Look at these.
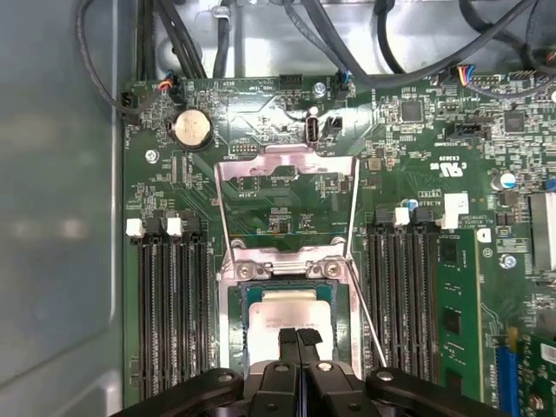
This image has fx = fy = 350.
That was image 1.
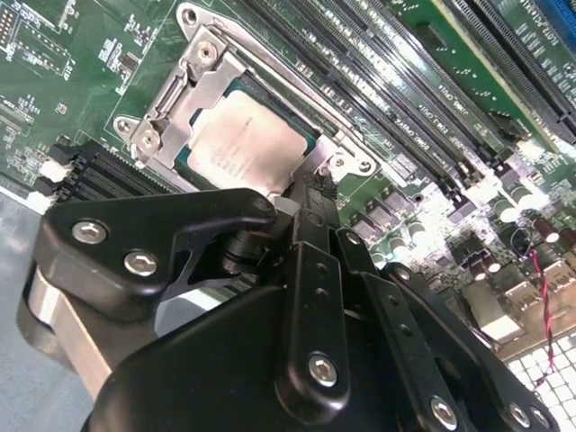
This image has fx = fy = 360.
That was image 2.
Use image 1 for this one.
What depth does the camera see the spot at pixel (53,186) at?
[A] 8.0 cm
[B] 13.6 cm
[B] 13.6 cm
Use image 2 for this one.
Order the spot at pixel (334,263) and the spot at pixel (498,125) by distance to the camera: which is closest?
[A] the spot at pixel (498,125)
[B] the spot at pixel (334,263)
[B] the spot at pixel (334,263)
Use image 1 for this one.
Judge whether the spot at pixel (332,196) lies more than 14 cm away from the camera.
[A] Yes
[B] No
[A] Yes
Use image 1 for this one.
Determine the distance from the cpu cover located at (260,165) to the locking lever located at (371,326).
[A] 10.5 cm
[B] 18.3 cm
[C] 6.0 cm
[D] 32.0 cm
[A] 10.5 cm
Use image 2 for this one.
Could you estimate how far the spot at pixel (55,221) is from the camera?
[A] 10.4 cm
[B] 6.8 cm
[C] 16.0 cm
[B] 6.8 cm
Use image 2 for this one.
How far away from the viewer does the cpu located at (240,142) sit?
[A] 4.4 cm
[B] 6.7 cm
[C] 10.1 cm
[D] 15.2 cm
[D] 15.2 cm
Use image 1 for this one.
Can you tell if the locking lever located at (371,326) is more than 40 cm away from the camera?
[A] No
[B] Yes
[A] No
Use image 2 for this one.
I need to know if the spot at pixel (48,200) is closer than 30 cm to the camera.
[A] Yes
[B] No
[A] Yes
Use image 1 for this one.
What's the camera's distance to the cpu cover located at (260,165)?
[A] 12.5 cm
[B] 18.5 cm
[B] 18.5 cm
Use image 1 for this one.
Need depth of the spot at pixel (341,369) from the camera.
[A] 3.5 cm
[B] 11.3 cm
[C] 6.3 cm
[B] 11.3 cm
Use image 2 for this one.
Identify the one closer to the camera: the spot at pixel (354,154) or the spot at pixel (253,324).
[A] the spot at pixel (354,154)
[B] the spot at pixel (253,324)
[B] the spot at pixel (253,324)
